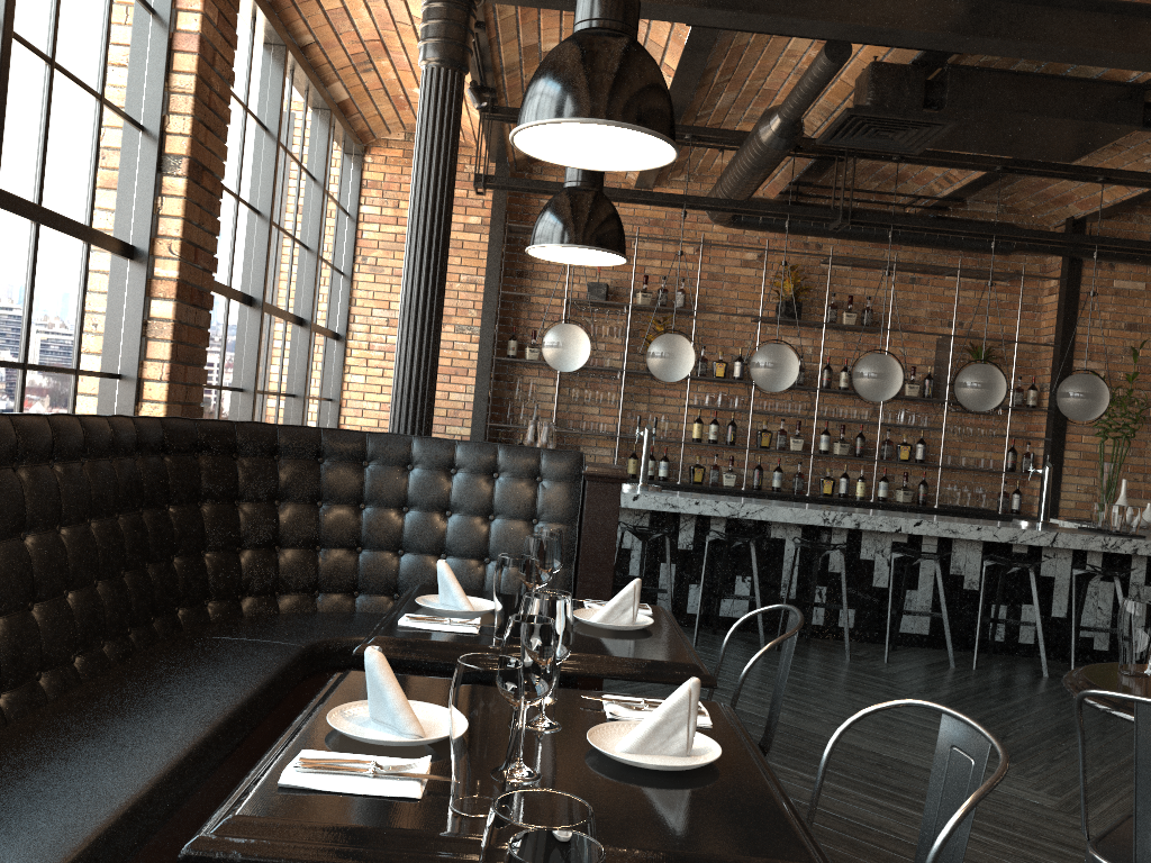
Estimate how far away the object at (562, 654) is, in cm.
181.1
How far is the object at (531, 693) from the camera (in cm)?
154.9
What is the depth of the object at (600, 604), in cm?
308.5
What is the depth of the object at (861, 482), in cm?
881.5
